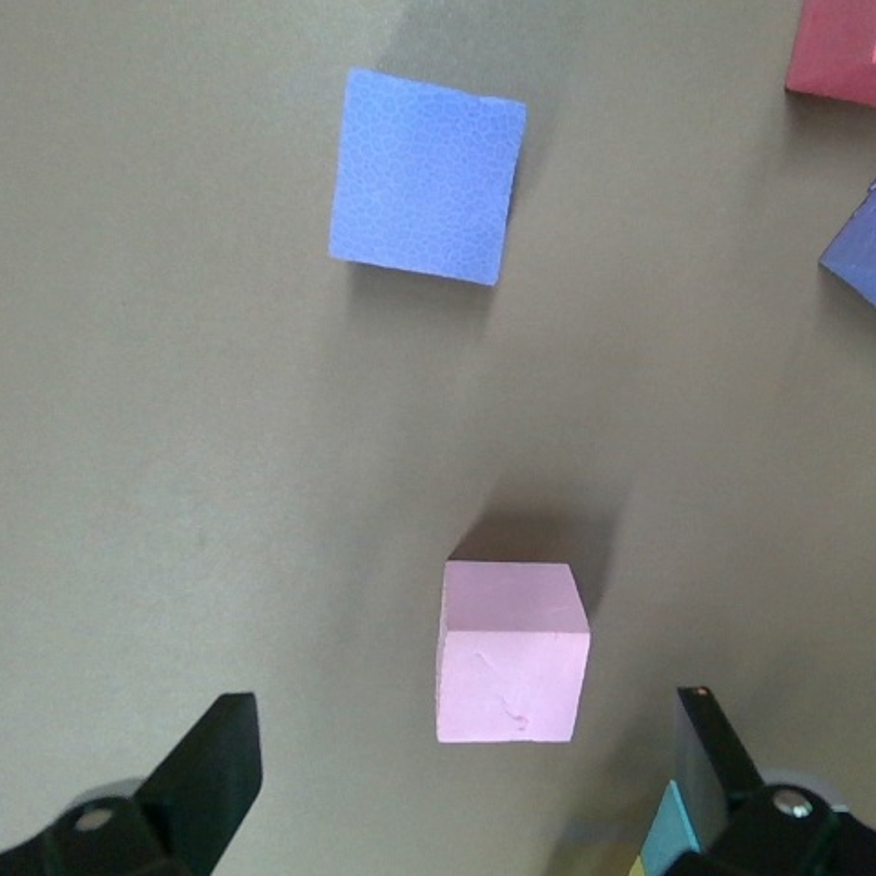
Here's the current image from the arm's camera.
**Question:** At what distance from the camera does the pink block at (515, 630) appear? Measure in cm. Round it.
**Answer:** Somewhere near 30 cm.

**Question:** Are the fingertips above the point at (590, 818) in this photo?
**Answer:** Yes.

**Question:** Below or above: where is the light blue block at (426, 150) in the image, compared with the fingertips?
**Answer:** The light blue block at (426, 150) appears above the fingertips in the image.

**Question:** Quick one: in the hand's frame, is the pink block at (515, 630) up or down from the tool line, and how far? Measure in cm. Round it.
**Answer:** Shift 4 cm down.

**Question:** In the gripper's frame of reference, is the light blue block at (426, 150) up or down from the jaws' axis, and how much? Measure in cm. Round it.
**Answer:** It's 15 cm up.

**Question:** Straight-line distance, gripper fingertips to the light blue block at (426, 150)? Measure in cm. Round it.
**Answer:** Distance is 17 cm.

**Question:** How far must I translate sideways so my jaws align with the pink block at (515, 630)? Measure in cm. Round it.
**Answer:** Estimate: 1 cm to the right.

